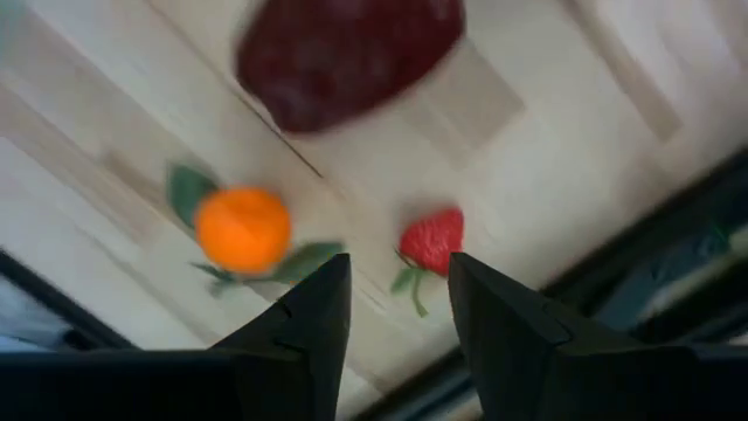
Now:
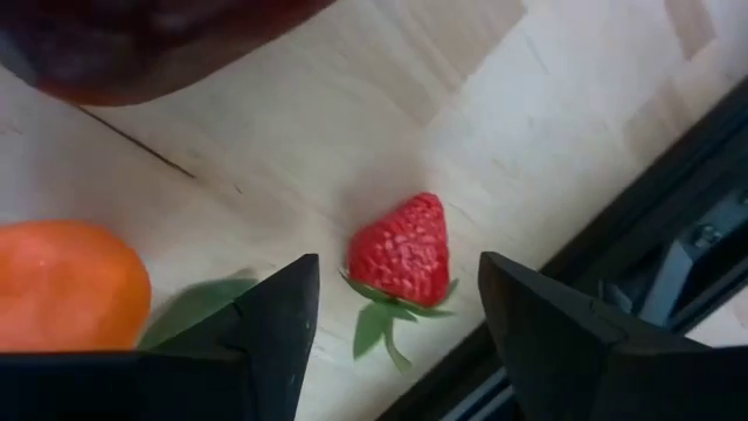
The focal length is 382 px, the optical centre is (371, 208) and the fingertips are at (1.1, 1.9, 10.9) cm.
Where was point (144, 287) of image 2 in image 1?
[287, 237]
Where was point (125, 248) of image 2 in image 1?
[284, 213]
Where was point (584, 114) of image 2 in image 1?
[575, 173]
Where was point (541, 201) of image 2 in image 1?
[543, 230]
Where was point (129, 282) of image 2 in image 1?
[280, 233]
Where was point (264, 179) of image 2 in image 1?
[361, 188]
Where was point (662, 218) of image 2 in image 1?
[630, 254]
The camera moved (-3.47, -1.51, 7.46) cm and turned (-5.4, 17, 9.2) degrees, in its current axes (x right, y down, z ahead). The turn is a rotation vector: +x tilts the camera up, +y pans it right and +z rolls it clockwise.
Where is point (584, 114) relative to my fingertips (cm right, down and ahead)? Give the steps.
In image 1: (575, 173)
Lens distortion: small
Without the rotation = (575, 173) rotated by (5.4, -17, -9.2) degrees = (438, 121)
Parallax in x = 438 - 584 = -146 px
Pixels from centre = 438 - 371 = 67 px
Depth = (focal length * move right - pixels from centre * move ahead) / parallax = (382 * (-3.47) - 67 * 7.46) / (-146) = (-1325.54 - 499.82) / (-146) = -1825.36 / (-146) = 12.5 cm
Right of the camera = (x - centre x) * depth / focal length = (584 - 371) * 12.5 / 382 = 7.0 cm
Down from the camera = (y - centre y) * depth / focal length = (114 - 208) * 12.5 / 382 = -3.1 cm
Offset = (right, down, depth) - fingertips = (7.0, -3.1, 12.5) - (1.1, 1.9, 10.9) = (5.9, -5.0, 1.6) cm
Between the fingers? no
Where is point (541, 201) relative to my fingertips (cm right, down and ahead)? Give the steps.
In image 1: (543, 230)
Lens distortion: small
Without the rotation = (543, 230) rotated by (5.4, -17, -9.2) degrees = (418, 177)
Parallax in x = 418 - 541 = -123 px
Pixels from centre = 418 - 371 = 47 px
Depth = (focal length * move right - pixels from centre * move ahead) / parallax = (382 * (-3.47) - 47 * 7.46) / (-123) = (-1325.54 - 350.62) / (-123) = -1676.16 / (-123) = 13.6 cm
Right of the camera = (x - centre x) * depth / focal length = (541 - 371) * 13.6 / 382 = 6.1 cm
Down from the camera = (y - centre y) * depth / focal length = (201 - 208) * 13.6 / 382 = -0.2 cm
Offset = (right, down, depth) - fingertips = (6.1, -0.2, 13.6) - (1.1, 1.9, 10.9) = (5.0, -2.1, 2.7) cm
Between the fingers? no
